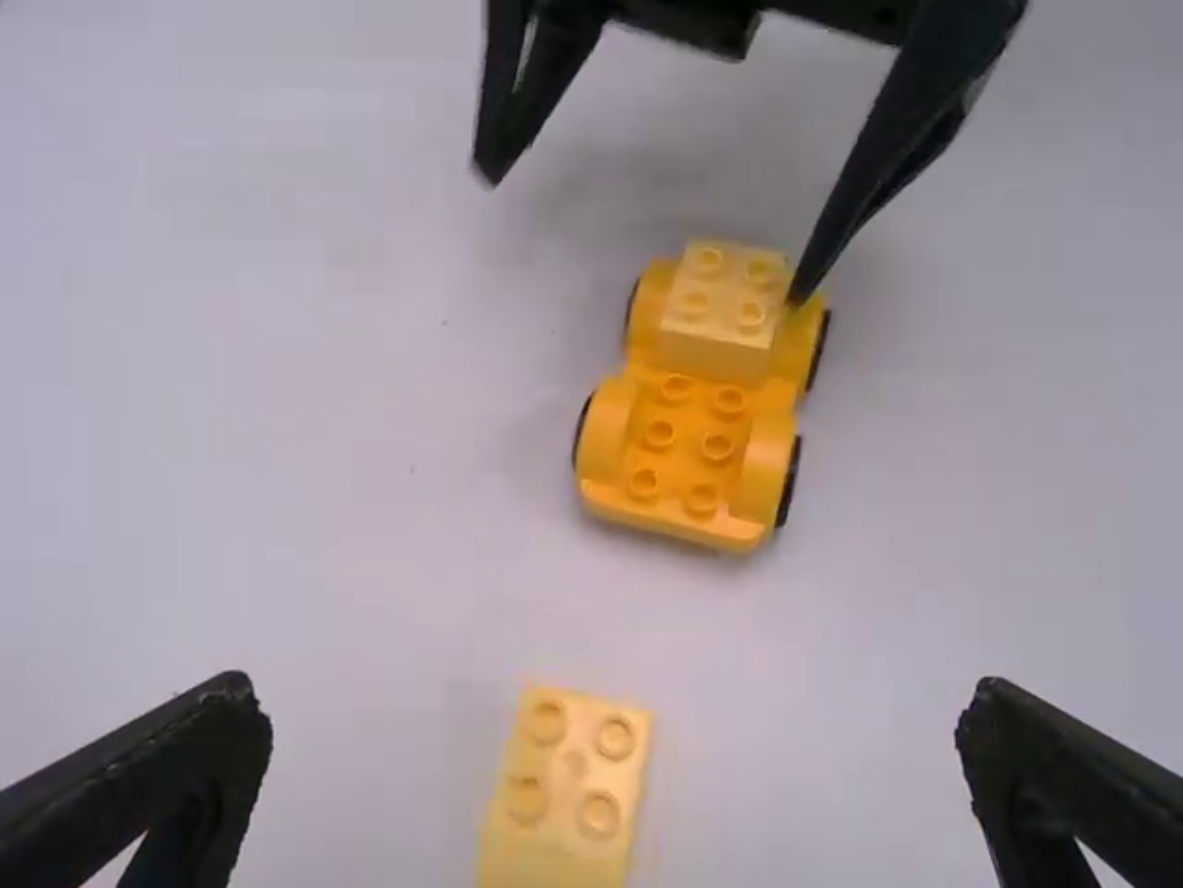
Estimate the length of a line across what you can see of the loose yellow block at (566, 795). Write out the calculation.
Real size ~ 3.1 cm
Edge pixels: (498, 783), (638, 808)
Apparent size = sqrt((638 - 498)**2 + (808 - 783)**2) = 142 px
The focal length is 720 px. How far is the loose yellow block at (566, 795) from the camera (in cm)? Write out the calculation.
Distance = focal length * real size / apparent size = 720 * 3.1 / 142 = 15.7 cm
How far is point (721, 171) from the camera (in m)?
0.288
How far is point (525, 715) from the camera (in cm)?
16.5
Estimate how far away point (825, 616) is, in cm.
19.6
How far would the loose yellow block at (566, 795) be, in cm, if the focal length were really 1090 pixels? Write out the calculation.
Distance = focal length * real size / apparent size = 1090 * 3.1 / 142 = 23.8 cm
